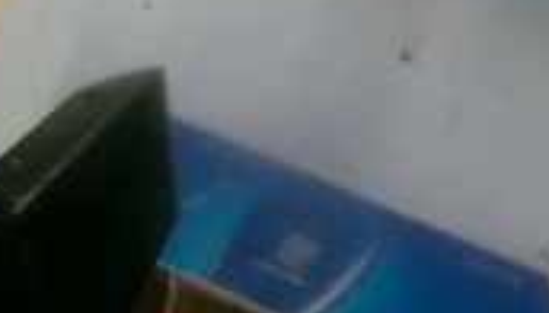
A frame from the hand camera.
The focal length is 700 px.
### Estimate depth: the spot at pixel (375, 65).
37.9 cm

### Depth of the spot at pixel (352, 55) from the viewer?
38.2 cm

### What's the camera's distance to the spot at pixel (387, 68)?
37.7 cm

